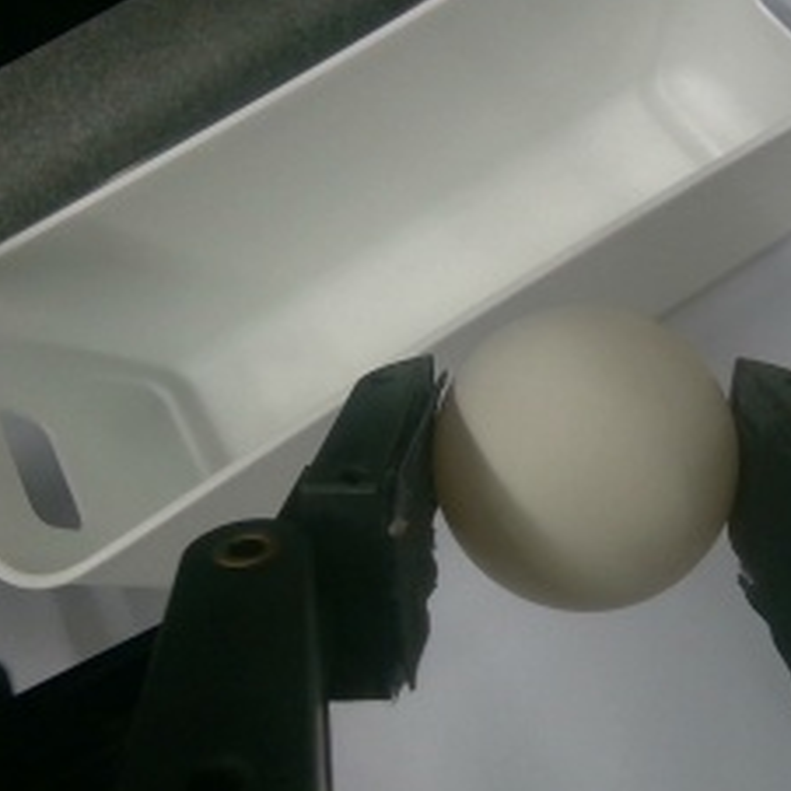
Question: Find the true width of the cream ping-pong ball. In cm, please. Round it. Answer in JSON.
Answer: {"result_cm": 4}

